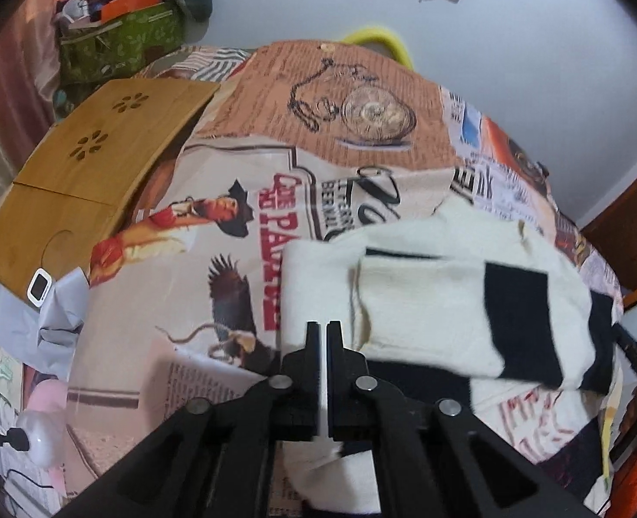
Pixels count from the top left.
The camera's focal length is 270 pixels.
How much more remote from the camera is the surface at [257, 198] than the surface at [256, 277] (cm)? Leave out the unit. 5.8
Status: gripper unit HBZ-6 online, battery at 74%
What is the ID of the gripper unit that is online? The gripper unit's ID is HBZ-6.
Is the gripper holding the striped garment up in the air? No, the garment is lying on the printed fabric.
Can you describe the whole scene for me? A folded black and white striped garment lies on fabric printed with vintage-style pictures and lettering, with a black two-fingered gripper reaching in from the bottom. A yellowish-brown panel with dark paw-like marks is on the left, along with a grey cloth and a small device with a white frame. A pale wall and part of a yellow curved object are visible behind.
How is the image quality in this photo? The picture is fairly soft and a little grainy, but the main objects are easy to make out.
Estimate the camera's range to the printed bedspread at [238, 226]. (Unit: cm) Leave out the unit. 23.2
